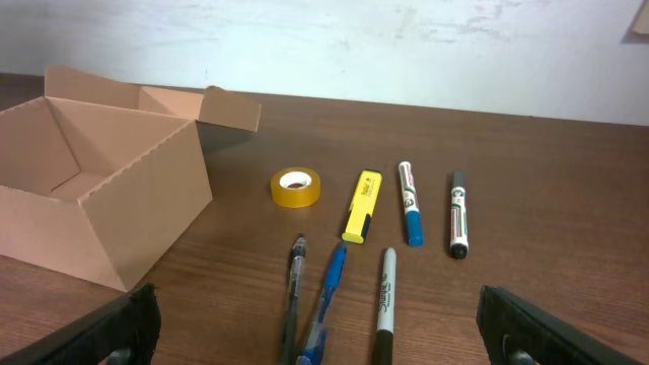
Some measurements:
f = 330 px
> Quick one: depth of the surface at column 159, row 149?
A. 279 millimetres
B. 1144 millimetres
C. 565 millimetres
A.
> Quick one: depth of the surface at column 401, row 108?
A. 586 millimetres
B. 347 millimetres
A.
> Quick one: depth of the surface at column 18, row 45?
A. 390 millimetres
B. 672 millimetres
B.
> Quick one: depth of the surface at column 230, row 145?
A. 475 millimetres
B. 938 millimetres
A.
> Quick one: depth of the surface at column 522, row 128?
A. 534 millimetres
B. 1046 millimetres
A.
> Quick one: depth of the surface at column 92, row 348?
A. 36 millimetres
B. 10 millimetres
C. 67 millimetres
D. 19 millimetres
C.
